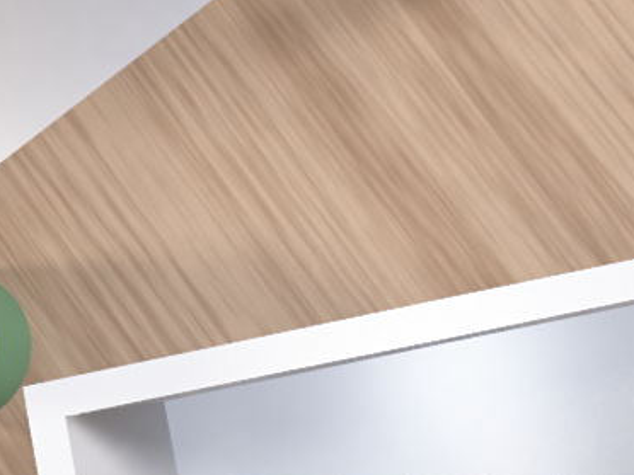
Work out how far the spot at pixel <585, 375> is from the camera's viewpoint.

Approx. 52.1 cm.

Is the spot at pixel <273, 58> nearer than 40 cm to the camera or not? True or false?

False.

I need to know which of the spot at pixel <60, 436> and the spot at pixel <467, 474> is farther from the camera.

The spot at pixel <467, 474>.

If I'm looking through this camera, how far away is the spot at pixel <200, 256>?

Approx. 54.9 cm.

Camera-to-spot at pixel <524, 14> range?

Approx. 53.7 cm.

Depth reading at the spot at pixel <256, 256>?

Approx. 54.6 cm.

